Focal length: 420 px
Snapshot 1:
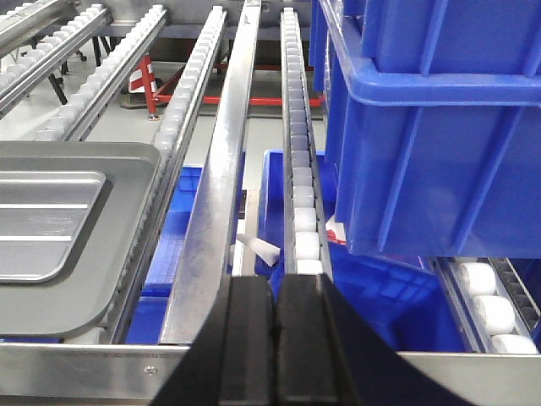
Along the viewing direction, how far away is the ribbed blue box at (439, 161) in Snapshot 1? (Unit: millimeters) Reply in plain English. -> The ribbed blue box at (439, 161) in Snapshot 1 sits about 300 mm away.
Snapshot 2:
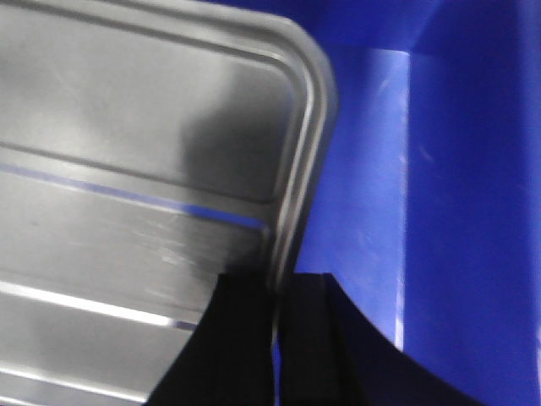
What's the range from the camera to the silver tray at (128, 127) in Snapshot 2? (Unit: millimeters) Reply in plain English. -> Somewhere near 103 mm.
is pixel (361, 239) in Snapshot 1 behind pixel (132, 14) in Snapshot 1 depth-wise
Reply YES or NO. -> NO
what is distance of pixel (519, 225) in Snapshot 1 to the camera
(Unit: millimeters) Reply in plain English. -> About 338 mm from the camera.
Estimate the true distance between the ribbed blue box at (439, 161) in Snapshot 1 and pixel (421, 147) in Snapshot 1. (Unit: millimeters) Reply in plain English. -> They're about 21 mm apart.
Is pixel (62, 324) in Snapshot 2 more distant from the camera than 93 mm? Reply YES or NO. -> YES
